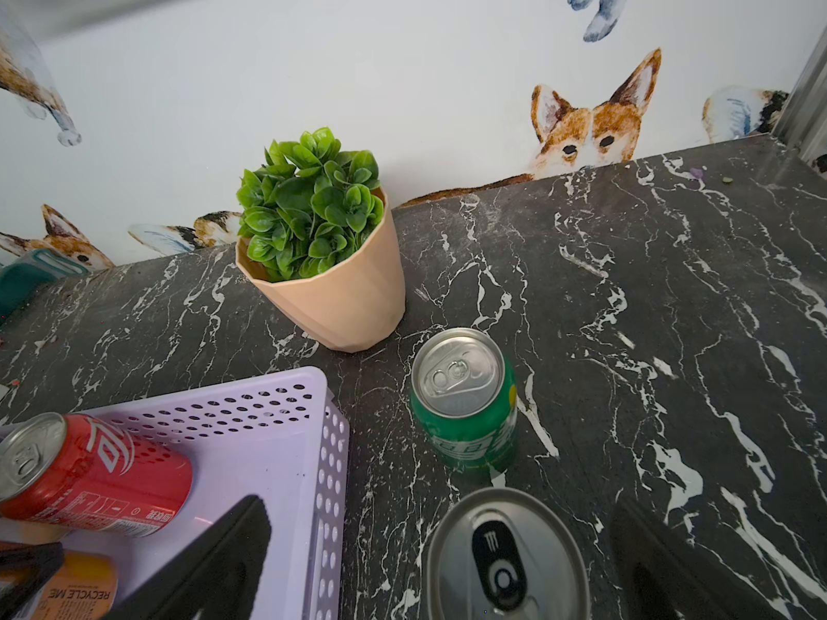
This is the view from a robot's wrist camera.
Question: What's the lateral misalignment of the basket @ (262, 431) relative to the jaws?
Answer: About 16.6cm left, I think.

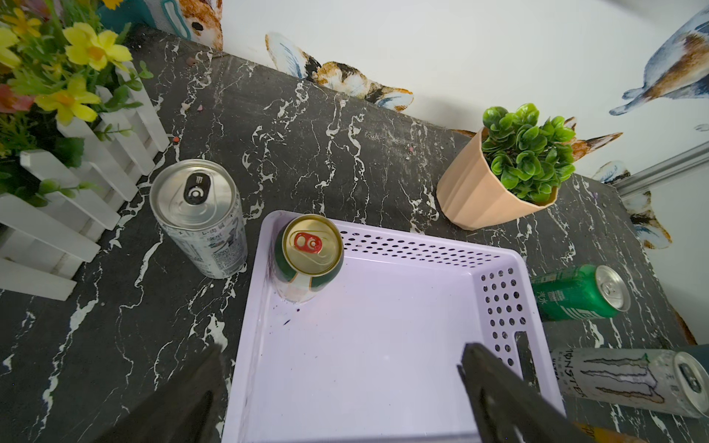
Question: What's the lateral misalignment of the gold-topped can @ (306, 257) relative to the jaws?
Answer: About 3.5cm left, I think.

